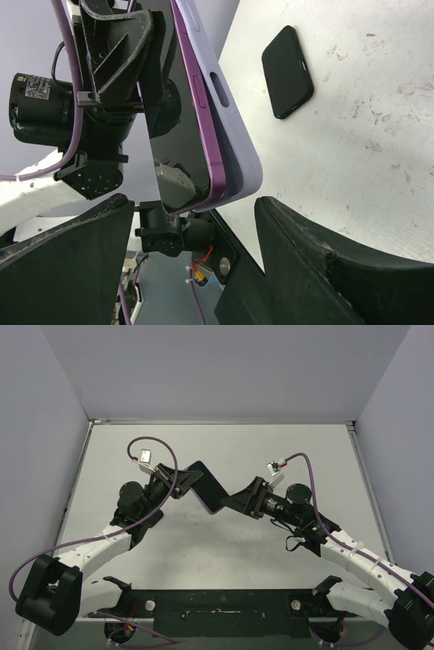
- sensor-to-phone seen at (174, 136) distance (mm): 162
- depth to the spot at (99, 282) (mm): 99
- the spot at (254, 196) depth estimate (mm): 494
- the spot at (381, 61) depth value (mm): 346
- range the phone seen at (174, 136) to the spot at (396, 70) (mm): 287
